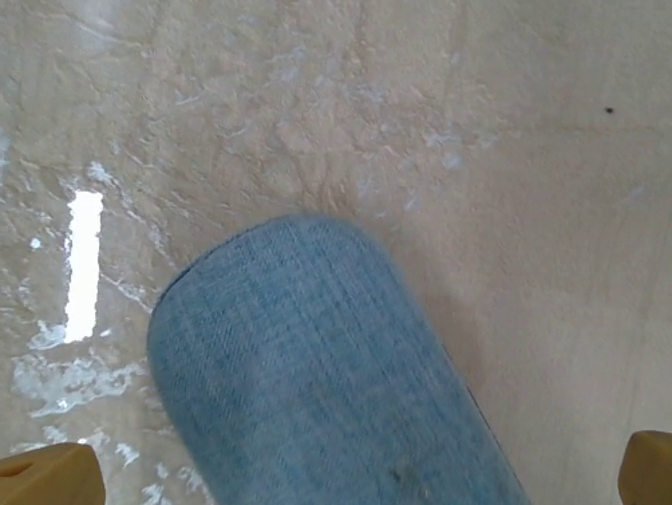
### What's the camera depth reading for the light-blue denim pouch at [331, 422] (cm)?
10.3 cm

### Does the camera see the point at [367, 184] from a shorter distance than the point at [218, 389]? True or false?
false

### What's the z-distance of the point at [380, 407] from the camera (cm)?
10.3 cm

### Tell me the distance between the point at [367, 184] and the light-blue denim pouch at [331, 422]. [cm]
6.2 cm

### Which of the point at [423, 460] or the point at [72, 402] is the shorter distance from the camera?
the point at [423, 460]

